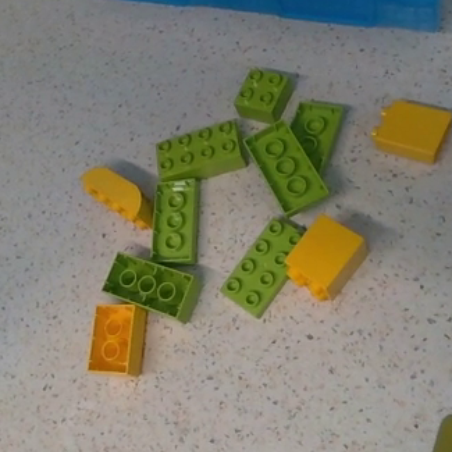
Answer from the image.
If the green brick at 287,168 tows the lime green lego at 206,152 behind it, which way is the pair heading in the image, left or right?
Answer:
right
Would a rule saying the gripper must be to the left of the green brick at 287,168, in the camera's view, be satisfied?
Answer:
yes
